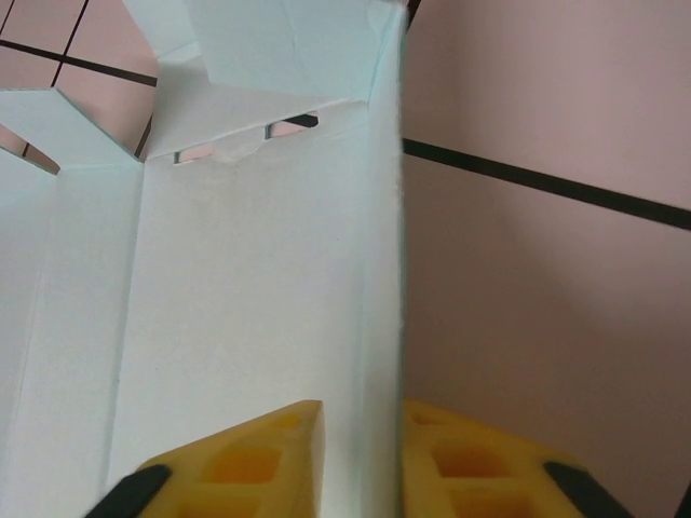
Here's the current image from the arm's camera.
Q: From where the camera is, is the spot at column 132, row 330 the more distant one compared to the spot at column 506, row 282?
A: Yes.
Q: For this image, determine the depth of the spot at column 338, row 175.
A: 4.9 in.
Q: For this image, is the spot at column 394, row 316 less than 10 in away from the camera?
A: Yes.
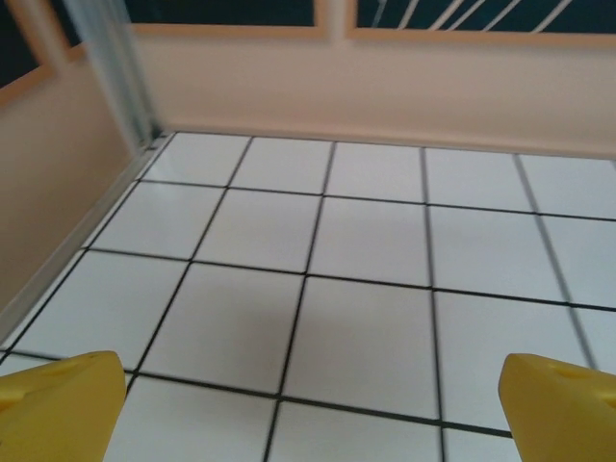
Q: From where the camera is, is the spot at column 402, row 251 the more distant one compared to the spot at column 134, row 13?
A: No.
Q: For this image, determine the depth of the spot at column 166, row 370.
A: 10.1 in.
Q: For this image, is the spot at column 607, row 334 less than 22 in away from the camera?
A: Yes.
